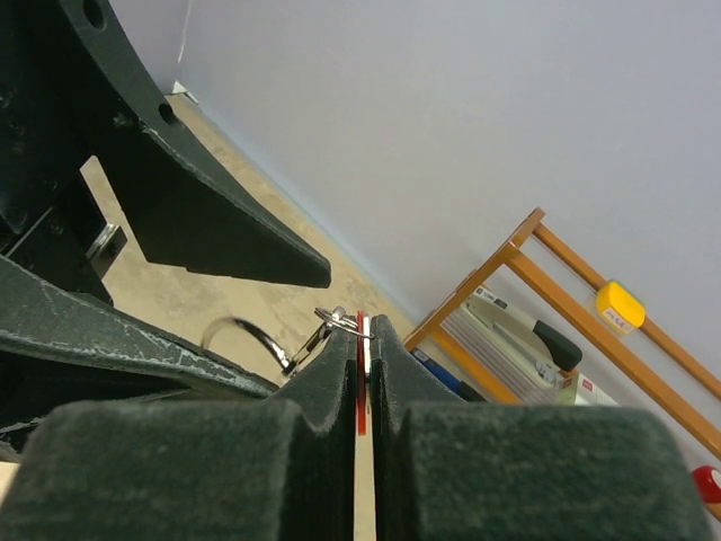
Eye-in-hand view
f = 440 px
| depth reading for the spot at pixel (212, 229) | 16.2 cm |
| depth reading for the spot at pixel (389, 315) | 71.2 cm |
| depth reading for the spot at pixel (331, 63) | 65.8 cm |
| depth reading for the spot at pixel (329, 96) | 68.3 cm |
| depth reading for the spot at pixel (587, 154) | 52.4 cm |
| depth reading for the spot at pixel (541, 102) | 52.8 cm |
